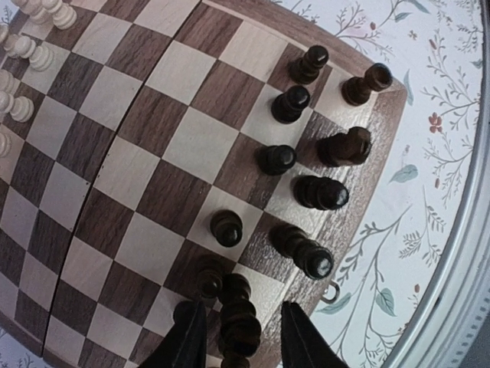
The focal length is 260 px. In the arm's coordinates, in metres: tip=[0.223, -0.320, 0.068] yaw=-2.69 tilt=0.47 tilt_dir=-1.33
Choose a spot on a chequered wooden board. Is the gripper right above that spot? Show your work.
Chequered wooden board: pixel (142, 137)
Going straight down, the gripper lands at: (243, 312)
Error right in the picture ≈ -0.049 m
Error up in the picture ≈ 0.075 m
Picture right, in the arm's axes = (cos(yaw), sin(yaw)) = (cos(-2.69), sin(-2.69)) = (-0.900, -0.436)
Picture up, in the arm's axes = (-sin(yaw), cos(yaw)) = (0.436, -0.900)
Move = error right × picture right + error up × picture up = -0.049 × (-0.900, -0.436) + 0.075 × (0.436, -0.900) = (0.077, -0.046) m
Goal = tip + move = (0.223, -0.320) + (0.077, -0.046) = (0.300, -0.366) m
Length of the move = √(0.077² + (-0.046)²) = 0.090 m
Lined up (within 0.02 m)? 0.090 ≥ 0.02, so no
